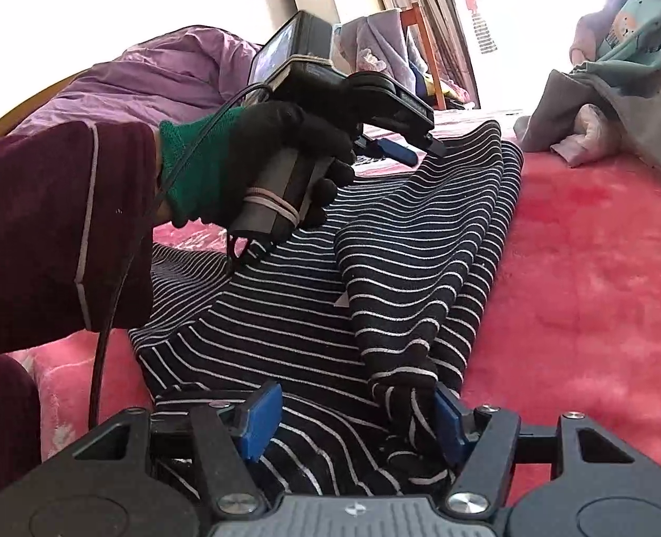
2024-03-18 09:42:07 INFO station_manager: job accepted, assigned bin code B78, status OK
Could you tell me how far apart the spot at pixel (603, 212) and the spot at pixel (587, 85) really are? Around 22.5 centimeters, point to point.
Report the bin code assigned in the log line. Bin code B78
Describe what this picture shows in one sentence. A gloved hand holds a handheld gripper device over a black-and-white striped garment on a pinkish-red blanket, with another gripper's blue-tipped jaws at the bottom of the view.
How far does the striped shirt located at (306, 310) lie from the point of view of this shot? Somewhere near 25.8 centimeters.
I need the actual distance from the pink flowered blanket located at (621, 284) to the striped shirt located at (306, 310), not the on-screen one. Just about 20.2 centimeters.
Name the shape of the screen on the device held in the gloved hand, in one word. Rectangular
